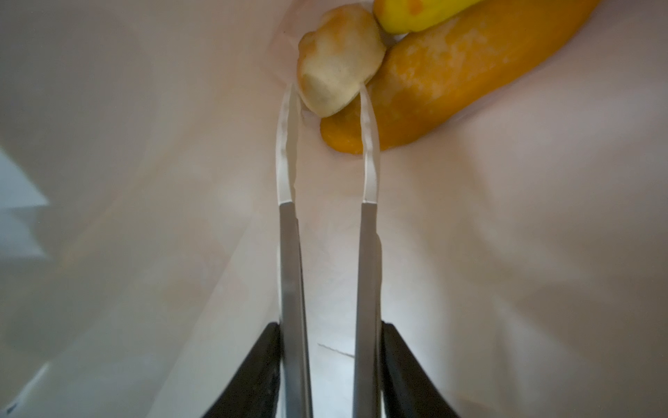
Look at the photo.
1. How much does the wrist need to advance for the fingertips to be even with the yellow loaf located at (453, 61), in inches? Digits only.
4.0
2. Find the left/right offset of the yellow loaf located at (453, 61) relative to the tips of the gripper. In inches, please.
3.0 right
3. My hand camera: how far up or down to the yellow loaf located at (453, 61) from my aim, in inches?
3.8 up
